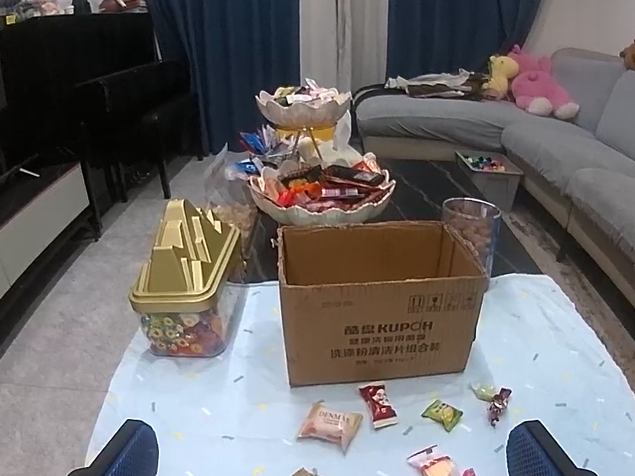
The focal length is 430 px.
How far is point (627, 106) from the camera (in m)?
1.64
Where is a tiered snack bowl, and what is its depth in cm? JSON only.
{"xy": [320, 181], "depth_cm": 81.9}
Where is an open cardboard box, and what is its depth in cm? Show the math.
Position in the image: (379, 302)
Edge pixels: (280, 304), (488, 283)
Size in the image = sqrt((488 - 280)^2 + (304 - 283)^2) = 209 px
True size: about 23.2 cm
Distance = focal length * true size / size in the image = 430 * 23.2 / 209 = 47.7 cm
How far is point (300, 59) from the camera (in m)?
2.42
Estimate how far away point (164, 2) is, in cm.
217.6
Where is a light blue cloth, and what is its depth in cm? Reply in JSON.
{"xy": [226, 455], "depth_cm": 44.5}
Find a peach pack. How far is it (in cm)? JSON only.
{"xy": [329, 425], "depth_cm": 45.4}
